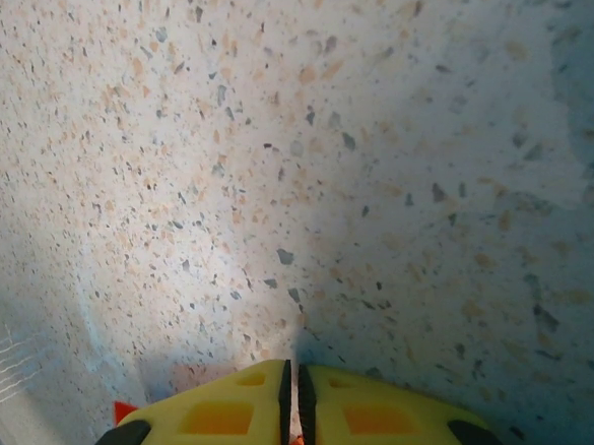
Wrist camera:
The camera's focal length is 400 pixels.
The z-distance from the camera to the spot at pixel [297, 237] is 8.2 cm.
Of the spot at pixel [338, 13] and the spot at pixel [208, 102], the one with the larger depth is the spot at pixel [208, 102].
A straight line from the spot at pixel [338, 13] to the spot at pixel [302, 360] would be 7.2 cm long.
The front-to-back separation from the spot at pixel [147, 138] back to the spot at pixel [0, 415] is 36.0 cm.
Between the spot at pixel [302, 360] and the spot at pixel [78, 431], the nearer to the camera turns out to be the spot at pixel [302, 360].
